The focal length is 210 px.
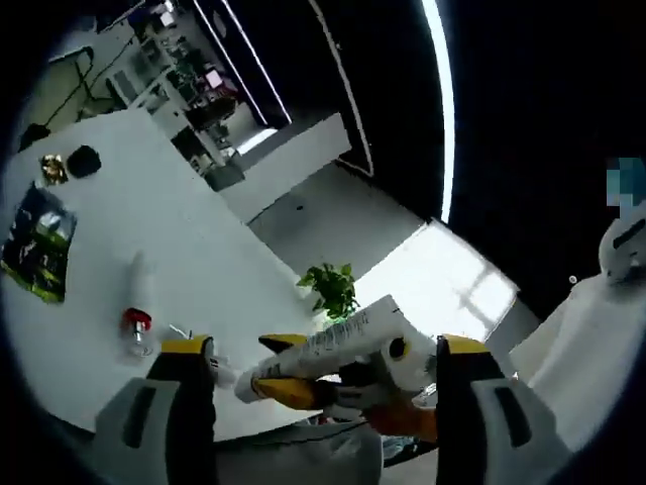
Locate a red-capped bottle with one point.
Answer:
(136,323)

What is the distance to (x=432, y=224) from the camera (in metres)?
2.851

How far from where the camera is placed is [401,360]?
0.179 m

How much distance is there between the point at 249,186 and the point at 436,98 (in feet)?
8.736

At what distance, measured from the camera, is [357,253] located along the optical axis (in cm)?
297.0

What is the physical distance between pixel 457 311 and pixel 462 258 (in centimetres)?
73.5

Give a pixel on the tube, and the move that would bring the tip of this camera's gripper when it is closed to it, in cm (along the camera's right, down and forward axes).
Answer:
[343, 344], offset (1.6, 2.6, 2.4)

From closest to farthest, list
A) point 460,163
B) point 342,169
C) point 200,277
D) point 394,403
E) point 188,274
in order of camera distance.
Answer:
point 394,403 < point 188,274 < point 200,277 < point 460,163 < point 342,169

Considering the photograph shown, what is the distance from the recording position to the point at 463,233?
2574mm

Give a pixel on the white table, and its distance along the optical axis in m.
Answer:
(202, 263), 0.504 m

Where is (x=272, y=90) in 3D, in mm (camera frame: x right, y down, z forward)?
(-1310, -3668, 4054)

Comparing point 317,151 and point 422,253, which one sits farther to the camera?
point 317,151

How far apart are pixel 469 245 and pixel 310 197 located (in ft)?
9.048

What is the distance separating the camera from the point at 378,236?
3.016m

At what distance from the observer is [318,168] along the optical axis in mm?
3214

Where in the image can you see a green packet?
(38, 243)

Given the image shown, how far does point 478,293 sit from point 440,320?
0.621 m

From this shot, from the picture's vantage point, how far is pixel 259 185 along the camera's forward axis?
2.879 m

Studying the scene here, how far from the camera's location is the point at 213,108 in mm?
2988

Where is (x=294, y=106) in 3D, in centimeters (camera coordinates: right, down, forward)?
(-71.4, -302.0, 399.7)

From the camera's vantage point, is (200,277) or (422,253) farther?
(422,253)
